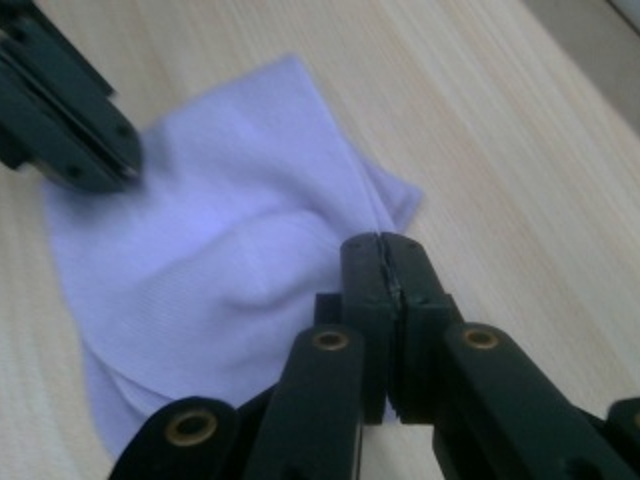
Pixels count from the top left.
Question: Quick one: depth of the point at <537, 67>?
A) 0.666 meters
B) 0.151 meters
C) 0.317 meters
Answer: B

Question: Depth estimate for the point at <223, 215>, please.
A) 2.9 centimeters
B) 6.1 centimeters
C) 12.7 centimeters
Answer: C

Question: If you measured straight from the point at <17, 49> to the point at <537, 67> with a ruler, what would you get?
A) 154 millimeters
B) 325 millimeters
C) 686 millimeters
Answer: A

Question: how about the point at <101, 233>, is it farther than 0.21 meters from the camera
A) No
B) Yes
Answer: A

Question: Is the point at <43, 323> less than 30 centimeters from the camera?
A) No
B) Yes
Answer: B

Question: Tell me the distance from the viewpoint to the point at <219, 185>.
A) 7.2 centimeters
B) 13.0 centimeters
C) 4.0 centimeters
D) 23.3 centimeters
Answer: B

